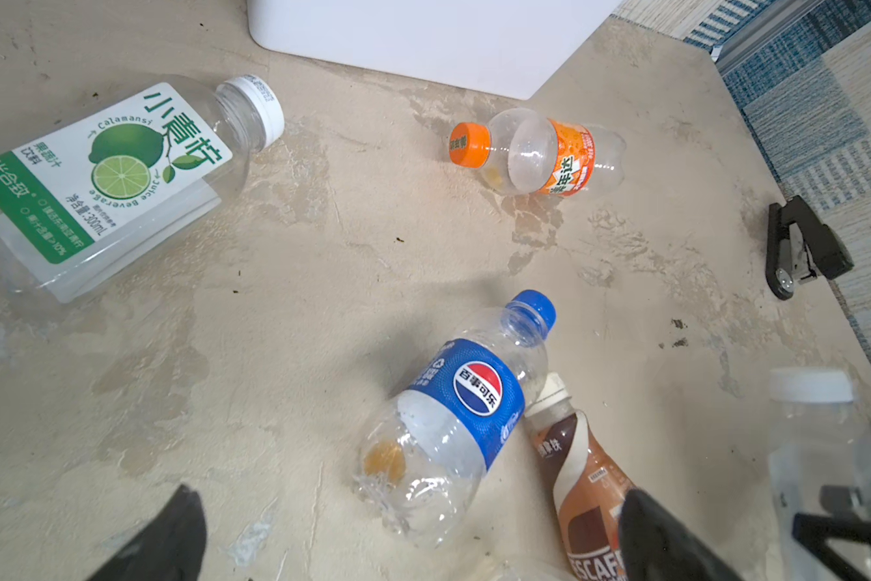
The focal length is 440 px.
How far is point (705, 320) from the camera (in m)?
0.430
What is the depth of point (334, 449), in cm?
23.8
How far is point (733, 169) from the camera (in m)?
0.588
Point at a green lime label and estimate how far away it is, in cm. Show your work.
Pixel: (86, 178)
Endpoints: (80, 120), (126, 223)
Apparent size = sqrt((126 - 80)^2 + (223 - 120)^2) = 113 px
Actual size: about 5.3 cm
Depth = focal length * actual size / apparent size = 440 * 5.3 / 113 = 20.6 cm
